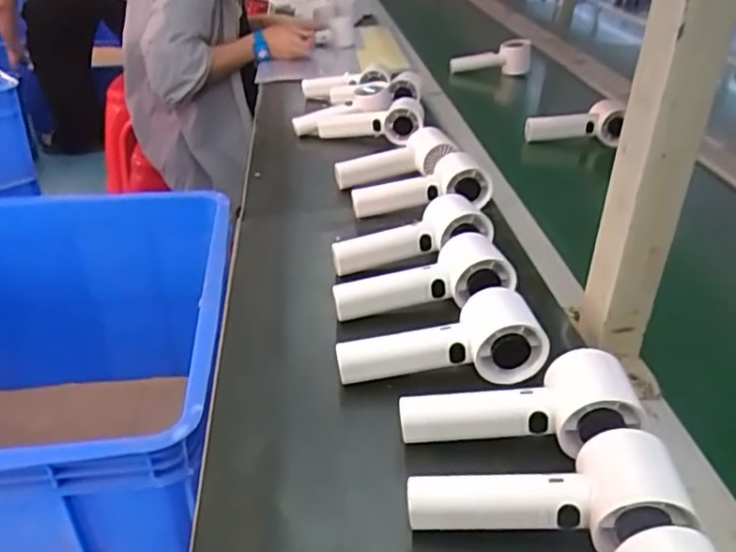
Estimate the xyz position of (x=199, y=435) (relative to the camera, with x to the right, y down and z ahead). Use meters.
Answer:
(-0.147, 0.138, 0.559)

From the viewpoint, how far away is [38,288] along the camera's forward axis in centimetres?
98.8

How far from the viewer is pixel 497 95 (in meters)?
1.417

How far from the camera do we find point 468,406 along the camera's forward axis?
437mm

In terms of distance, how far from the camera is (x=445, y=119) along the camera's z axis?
107.5 centimetres

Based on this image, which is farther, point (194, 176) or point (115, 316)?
point (194, 176)

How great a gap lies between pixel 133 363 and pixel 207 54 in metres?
0.799

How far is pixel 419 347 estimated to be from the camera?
49.6 centimetres

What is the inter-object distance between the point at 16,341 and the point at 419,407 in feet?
2.727

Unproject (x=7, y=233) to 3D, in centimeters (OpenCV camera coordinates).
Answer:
(-53.5, -6.3, 95.3)

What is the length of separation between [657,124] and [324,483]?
12.66 inches

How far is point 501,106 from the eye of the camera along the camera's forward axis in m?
1.368

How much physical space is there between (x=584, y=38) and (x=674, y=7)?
2.447 m

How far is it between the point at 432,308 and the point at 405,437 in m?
0.169

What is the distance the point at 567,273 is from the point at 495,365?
247 mm

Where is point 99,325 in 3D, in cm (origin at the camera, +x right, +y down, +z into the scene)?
(-42.5, 7.8, 101.7)

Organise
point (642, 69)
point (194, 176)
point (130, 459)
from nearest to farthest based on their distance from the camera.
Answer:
point (642, 69)
point (130, 459)
point (194, 176)

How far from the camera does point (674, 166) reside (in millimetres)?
435

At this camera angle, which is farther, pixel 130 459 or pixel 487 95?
pixel 487 95

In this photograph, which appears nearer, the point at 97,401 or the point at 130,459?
the point at 130,459

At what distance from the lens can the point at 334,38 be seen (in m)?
1.773

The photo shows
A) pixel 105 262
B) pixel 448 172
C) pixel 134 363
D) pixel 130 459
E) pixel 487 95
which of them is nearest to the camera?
pixel 130 459

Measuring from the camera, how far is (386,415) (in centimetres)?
48.6
